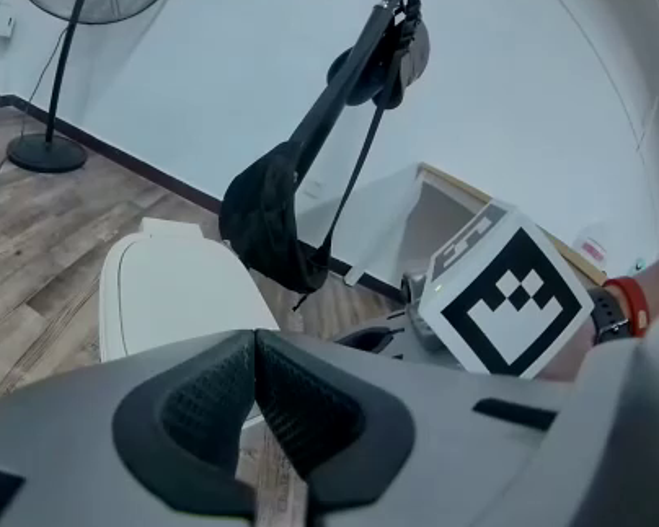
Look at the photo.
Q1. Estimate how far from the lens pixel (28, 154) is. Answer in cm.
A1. 50.0

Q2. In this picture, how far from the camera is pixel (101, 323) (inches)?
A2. 7.4

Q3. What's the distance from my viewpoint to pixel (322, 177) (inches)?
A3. 46.9

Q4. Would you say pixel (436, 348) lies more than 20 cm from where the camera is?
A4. no

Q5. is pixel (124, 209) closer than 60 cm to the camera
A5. no

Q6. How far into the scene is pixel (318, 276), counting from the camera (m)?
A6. 0.631

